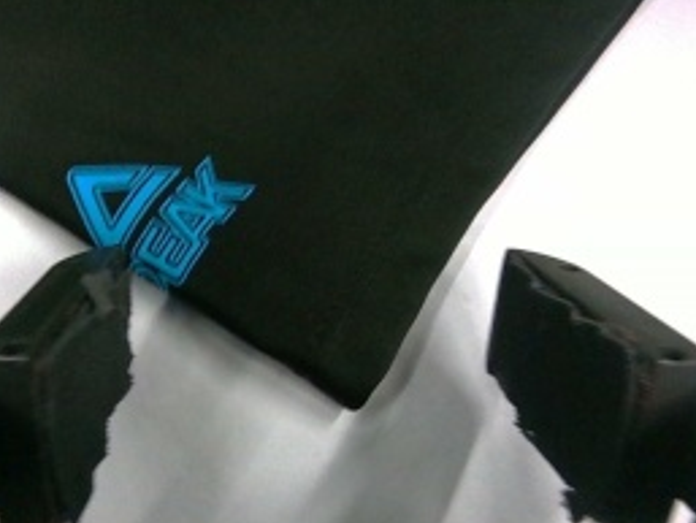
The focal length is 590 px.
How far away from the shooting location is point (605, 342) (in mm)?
75

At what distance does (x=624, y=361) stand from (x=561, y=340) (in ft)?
0.037

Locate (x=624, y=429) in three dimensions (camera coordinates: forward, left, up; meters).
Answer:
(0.072, -0.031, -0.019)

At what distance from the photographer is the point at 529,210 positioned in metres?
0.129

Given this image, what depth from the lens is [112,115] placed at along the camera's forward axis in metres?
0.115

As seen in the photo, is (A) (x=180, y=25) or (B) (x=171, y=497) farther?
(A) (x=180, y=25)

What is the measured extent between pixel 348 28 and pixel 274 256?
5.7 centimetres

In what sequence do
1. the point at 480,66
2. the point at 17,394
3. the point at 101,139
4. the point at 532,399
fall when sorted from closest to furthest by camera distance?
the point at 17,394
the point at 532,399
the point at 101,139
the point at 480,66

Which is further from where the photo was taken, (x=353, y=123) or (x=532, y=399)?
(x=353, y=123)

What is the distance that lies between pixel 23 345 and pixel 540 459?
0.091 metres

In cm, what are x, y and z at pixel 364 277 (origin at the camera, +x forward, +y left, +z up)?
(11.2, -0.3, -0.3)

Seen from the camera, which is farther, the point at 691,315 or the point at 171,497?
the point at 691,315

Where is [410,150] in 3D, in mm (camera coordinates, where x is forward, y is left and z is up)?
(125, -12, 23)

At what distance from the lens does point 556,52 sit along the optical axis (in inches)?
5.60

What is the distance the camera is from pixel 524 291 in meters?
0.091

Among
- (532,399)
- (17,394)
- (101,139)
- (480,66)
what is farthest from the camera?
(480,66)

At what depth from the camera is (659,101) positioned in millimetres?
145

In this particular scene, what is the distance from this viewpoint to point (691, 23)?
0.510 ft

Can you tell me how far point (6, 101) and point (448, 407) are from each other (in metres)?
0.107

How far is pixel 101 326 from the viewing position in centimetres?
7.2

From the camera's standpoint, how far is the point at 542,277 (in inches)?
3.52

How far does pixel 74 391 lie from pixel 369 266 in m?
0.062

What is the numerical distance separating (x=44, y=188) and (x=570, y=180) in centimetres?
10.9
